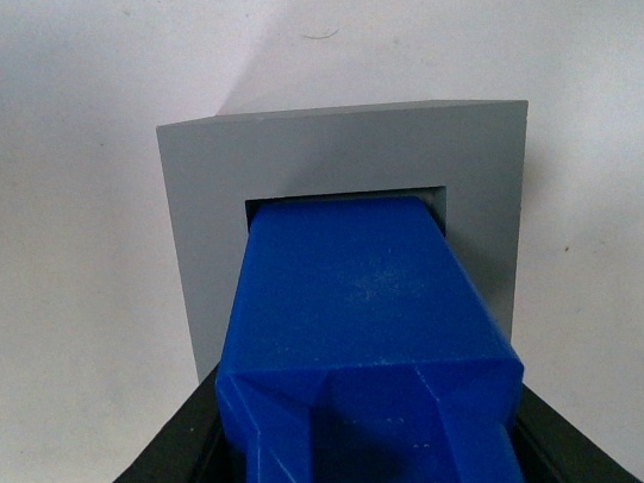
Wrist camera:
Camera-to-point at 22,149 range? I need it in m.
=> 0.189 m
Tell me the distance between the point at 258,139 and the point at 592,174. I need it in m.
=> 0.164 m
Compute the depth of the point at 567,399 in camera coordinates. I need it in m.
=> 0.240 m
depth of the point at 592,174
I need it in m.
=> 0.209 m
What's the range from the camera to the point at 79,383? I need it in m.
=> 0.215 m
